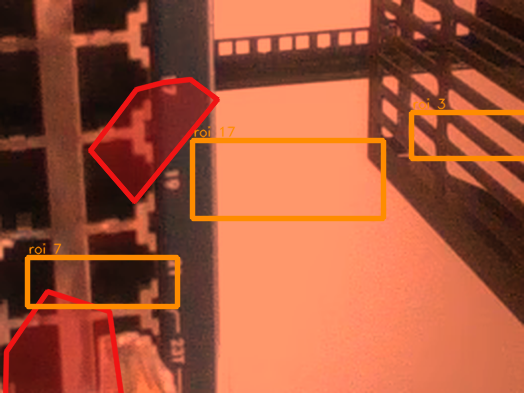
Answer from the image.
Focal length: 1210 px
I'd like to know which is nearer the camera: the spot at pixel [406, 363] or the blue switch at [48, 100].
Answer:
the blue switch at [48, 100]
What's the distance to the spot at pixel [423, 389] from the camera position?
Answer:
317 cm
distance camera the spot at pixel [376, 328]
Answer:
306 cm
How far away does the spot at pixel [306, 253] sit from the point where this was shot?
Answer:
293 cm
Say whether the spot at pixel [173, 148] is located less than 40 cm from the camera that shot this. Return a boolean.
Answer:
true
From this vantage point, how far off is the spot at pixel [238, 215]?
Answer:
286 cm
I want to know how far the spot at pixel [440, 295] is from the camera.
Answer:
307 cm
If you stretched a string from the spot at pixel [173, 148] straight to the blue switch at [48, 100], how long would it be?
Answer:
2 cm
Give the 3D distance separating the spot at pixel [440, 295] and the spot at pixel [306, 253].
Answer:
38 cm
